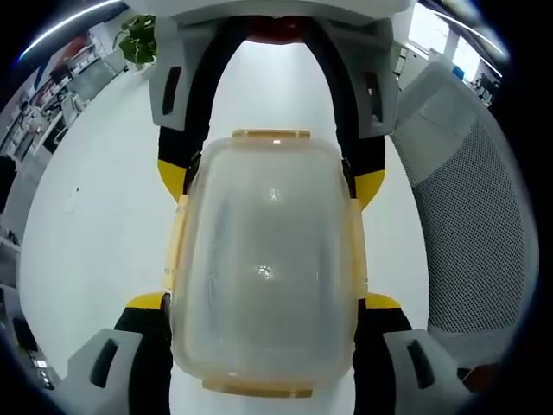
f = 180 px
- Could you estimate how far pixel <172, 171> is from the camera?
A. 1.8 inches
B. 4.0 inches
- B.
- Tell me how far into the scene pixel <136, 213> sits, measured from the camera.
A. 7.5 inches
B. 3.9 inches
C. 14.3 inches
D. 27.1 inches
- A.
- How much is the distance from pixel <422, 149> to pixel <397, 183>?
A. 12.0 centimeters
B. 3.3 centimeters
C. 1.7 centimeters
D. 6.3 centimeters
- A.
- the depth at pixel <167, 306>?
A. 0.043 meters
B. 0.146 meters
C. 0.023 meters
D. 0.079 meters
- D.
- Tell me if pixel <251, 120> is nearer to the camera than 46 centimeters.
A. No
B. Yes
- B.
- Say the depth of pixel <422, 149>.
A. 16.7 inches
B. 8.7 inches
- B.
